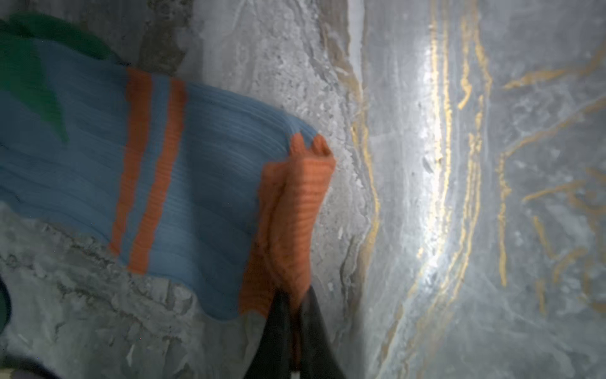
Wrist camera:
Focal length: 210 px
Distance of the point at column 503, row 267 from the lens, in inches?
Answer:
I'd say 3.5in.
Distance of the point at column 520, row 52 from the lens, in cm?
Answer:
The point at column 520, row 52 sits about 8.1cm away.
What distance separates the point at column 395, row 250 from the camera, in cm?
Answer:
That's 9.7cm.
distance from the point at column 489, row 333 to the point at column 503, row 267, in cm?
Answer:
It comes to 2.9cm.
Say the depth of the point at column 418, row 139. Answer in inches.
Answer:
About 3.6in.
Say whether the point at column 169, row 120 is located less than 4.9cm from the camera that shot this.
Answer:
no
